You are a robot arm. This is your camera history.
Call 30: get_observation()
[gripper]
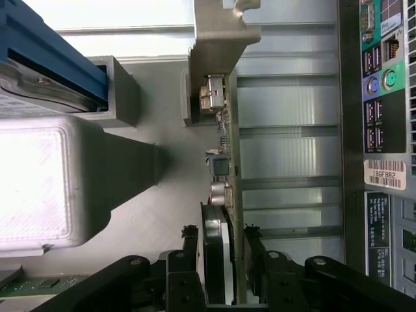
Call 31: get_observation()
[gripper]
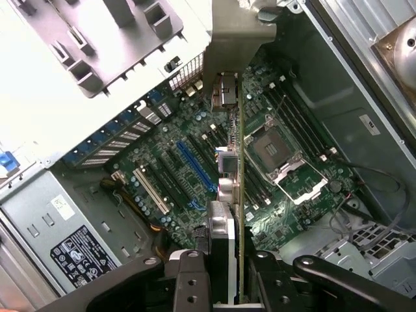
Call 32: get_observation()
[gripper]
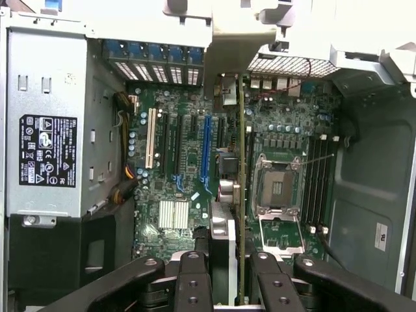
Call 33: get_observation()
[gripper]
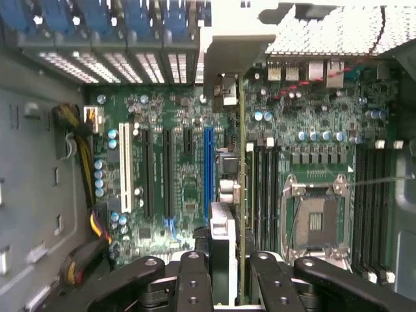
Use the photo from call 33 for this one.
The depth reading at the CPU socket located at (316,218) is 28 centimeters.
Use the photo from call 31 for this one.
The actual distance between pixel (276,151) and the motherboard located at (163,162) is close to 19 centimeters.
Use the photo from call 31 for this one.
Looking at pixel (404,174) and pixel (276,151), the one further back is pixel (276,151).
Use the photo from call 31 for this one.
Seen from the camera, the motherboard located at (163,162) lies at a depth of 41 centimeters.
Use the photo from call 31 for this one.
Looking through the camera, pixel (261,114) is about 42 centimeters away.
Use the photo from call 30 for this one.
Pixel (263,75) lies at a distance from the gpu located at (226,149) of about 10 centimeters.
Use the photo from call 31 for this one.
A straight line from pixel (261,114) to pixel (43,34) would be 39 centimeters long.
